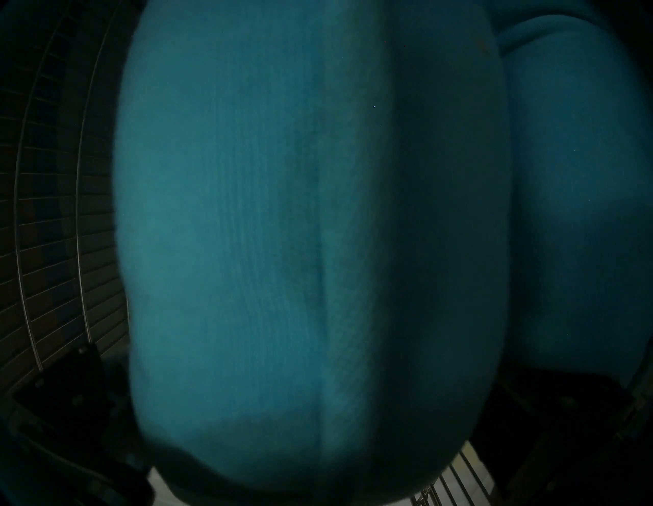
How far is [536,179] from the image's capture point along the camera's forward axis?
2.21 inches

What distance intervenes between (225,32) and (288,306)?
0.142 ft

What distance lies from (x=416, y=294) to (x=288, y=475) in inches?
1.69

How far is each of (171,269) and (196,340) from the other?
1.3 cm

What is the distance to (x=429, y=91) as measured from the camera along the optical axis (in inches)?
1.54

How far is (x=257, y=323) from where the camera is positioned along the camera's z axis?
39 mm

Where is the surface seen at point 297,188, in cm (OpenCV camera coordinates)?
(-0.4, -0.9, 3.6)

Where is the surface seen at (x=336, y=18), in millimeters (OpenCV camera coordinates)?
(2, -34, 32)

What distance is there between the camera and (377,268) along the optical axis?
0.038 m

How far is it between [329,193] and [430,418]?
49 mm

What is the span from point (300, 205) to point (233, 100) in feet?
0.059

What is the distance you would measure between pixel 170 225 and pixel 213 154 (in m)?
0.014

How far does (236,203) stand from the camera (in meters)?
0.036

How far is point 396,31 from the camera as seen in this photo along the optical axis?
3.4cm

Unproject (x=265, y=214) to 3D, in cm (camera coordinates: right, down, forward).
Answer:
(-0.9, -0.5, 3.6)

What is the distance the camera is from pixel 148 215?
39 millimetres

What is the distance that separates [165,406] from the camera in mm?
44

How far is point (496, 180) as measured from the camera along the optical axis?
4.8cm
